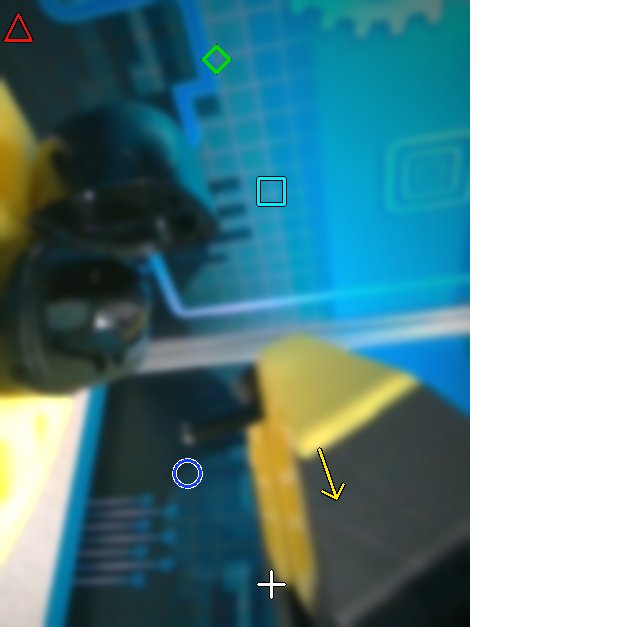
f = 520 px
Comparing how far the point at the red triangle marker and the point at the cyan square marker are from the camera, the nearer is the point at the red triangle marker.
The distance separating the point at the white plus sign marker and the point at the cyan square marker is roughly 59 centimetres.
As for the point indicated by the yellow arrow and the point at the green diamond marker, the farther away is the point at the green diamond marker.
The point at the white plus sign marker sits 15 centimetres from the camera.
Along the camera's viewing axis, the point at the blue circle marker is 79 centimetres out.
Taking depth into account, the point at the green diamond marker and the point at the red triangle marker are 20 centimetres apart.
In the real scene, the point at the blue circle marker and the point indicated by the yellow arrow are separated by 71 centimetres, point to point.
